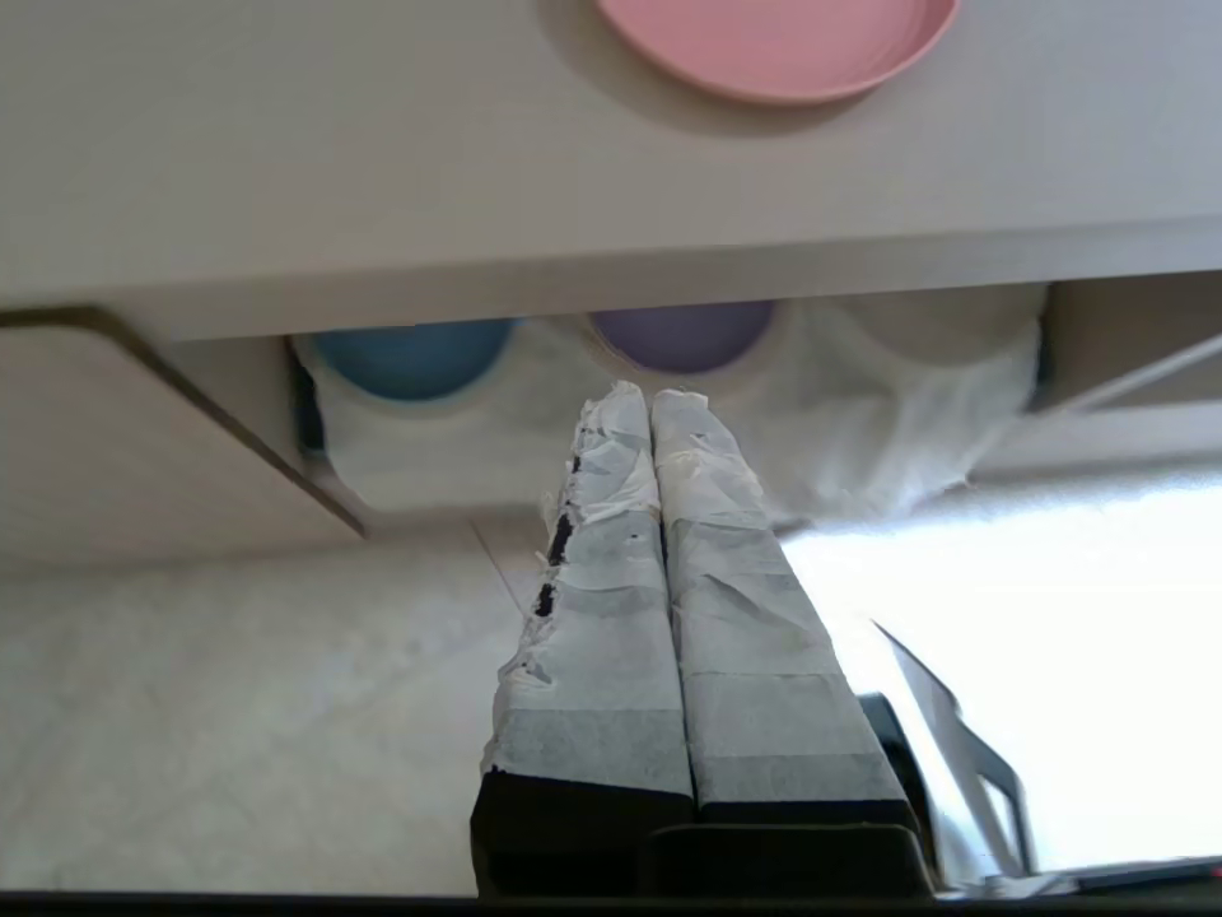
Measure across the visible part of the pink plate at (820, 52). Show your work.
Actual size ≈ 13.6 cm
Opposite edges: (640, 52), (926, 52)
Size in pixels = 926 - 640 = 286 px
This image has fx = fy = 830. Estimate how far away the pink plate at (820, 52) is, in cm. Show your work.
Distance from the camera = focal length · actual size / size in pixels = 830 · 13.6 / 286 = 39.5 cm
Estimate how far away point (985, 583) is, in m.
1.284
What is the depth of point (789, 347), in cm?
83.9
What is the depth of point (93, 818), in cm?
115.0
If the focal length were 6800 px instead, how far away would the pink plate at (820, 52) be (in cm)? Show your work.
Distance from the camera = focal length · actual size / size in pixels = 6800 · 13.6 / 286 = 323.4 cm
